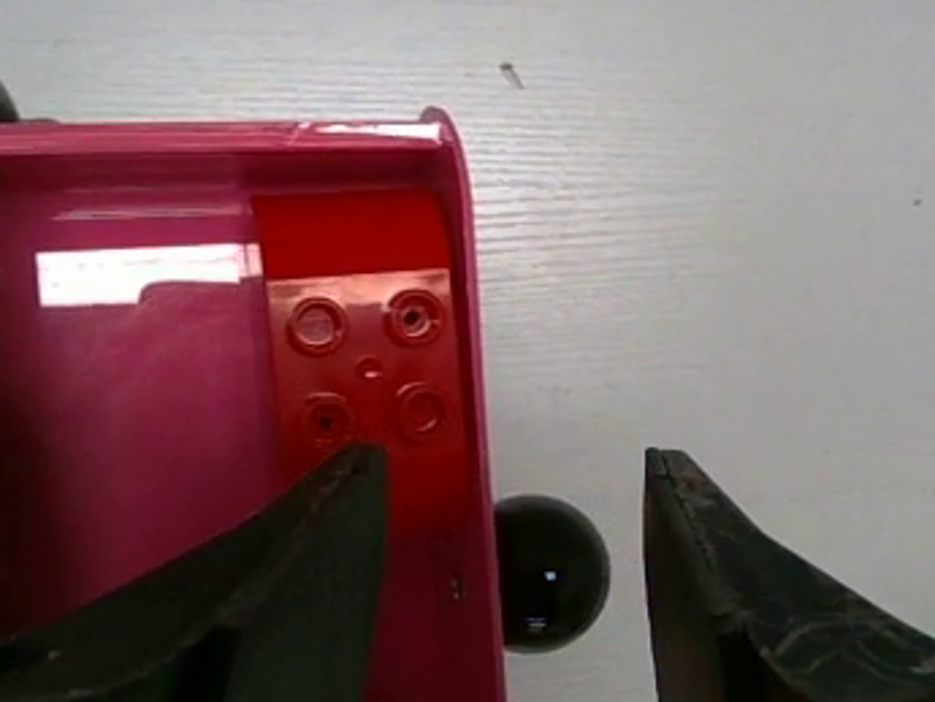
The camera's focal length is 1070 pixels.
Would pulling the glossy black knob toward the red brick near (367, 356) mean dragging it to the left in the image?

yes

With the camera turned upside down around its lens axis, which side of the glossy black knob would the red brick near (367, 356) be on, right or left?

right

